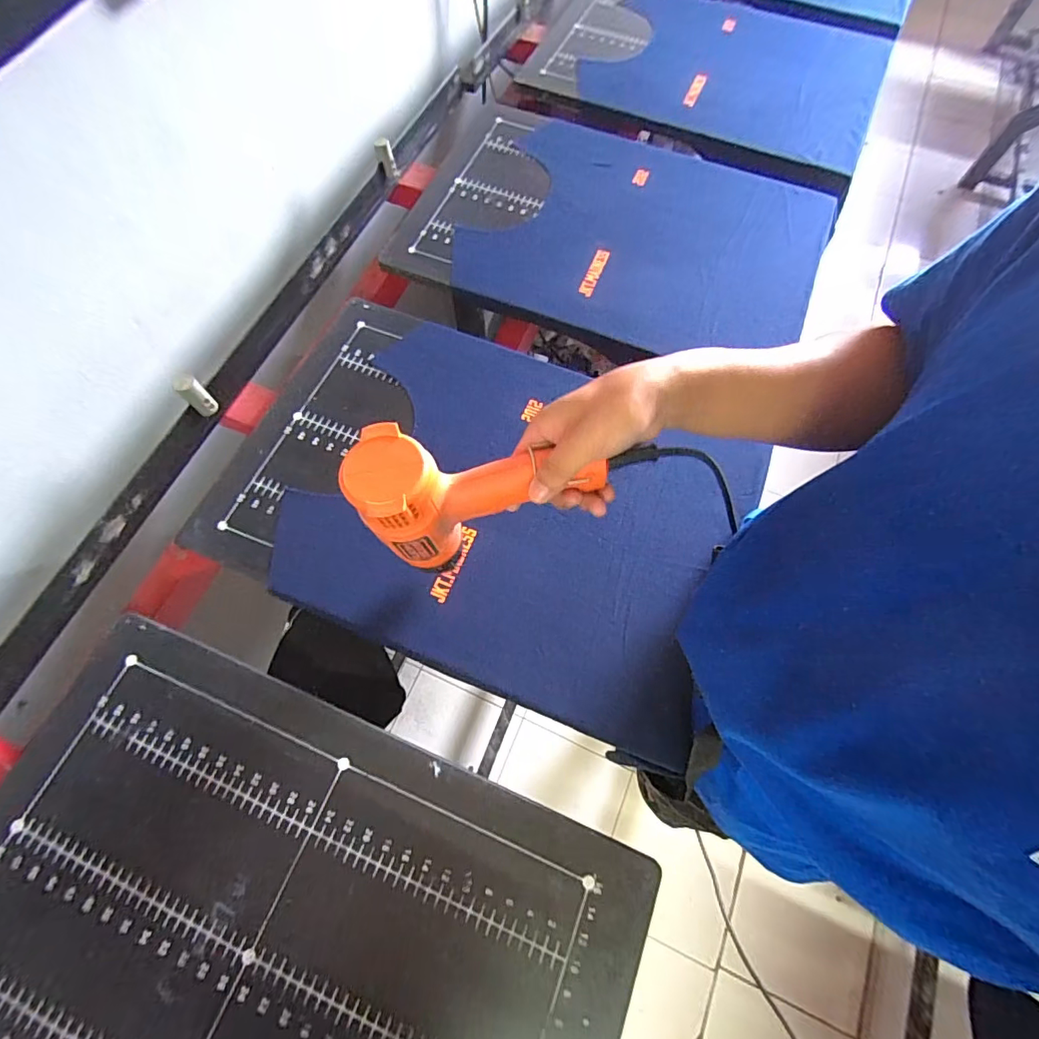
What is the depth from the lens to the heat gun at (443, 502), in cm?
38.2
